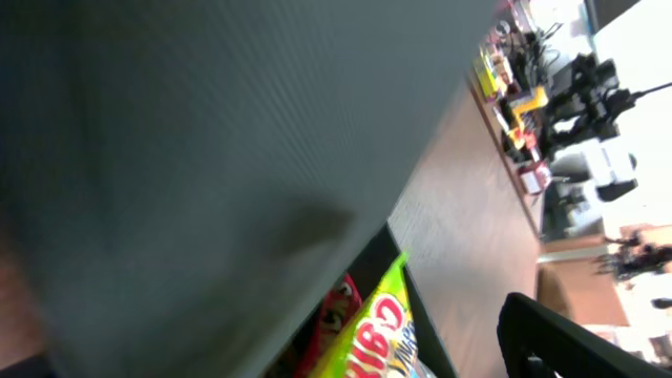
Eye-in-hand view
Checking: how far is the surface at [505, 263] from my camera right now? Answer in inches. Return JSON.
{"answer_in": 26}
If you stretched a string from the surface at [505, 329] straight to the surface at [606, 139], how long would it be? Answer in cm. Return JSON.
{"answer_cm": 139}
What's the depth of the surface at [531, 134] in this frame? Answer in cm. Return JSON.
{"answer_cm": 102}
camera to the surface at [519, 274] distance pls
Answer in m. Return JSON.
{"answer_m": 0.71}
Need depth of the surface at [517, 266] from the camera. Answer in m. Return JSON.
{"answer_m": 0.71}
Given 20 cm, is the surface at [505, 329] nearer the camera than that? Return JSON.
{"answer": true}
